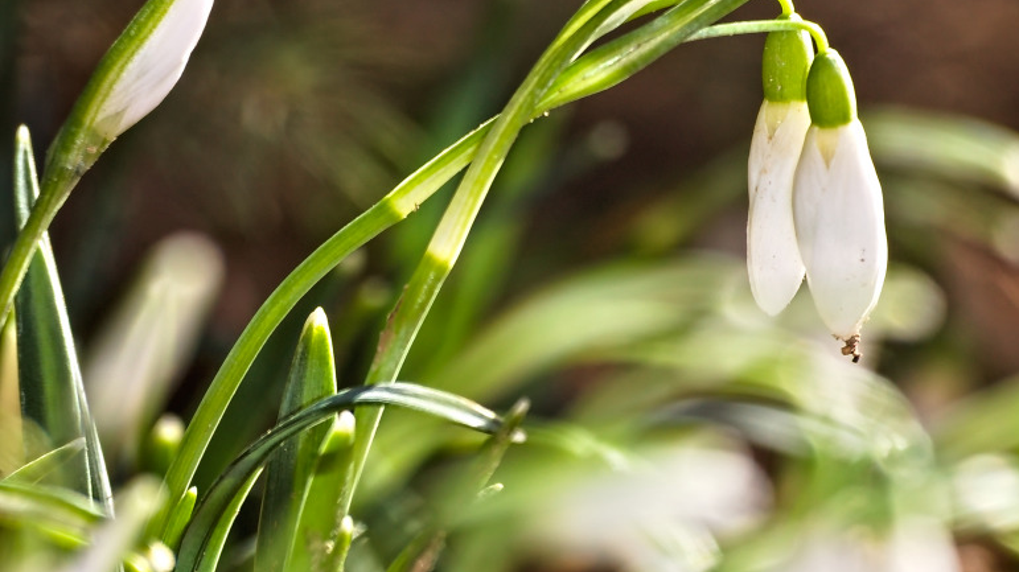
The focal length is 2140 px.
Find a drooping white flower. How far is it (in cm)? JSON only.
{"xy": [777, 168], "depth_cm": 17.8}
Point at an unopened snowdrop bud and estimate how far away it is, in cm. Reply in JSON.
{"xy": [837, 205], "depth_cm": 17.2}
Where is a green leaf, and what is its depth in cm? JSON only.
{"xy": [284, 527], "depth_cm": 18.9}
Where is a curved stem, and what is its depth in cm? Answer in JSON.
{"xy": [492, 157], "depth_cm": 17.8}
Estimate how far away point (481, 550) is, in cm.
24.8
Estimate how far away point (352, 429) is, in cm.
18.4
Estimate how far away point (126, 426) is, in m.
0.237
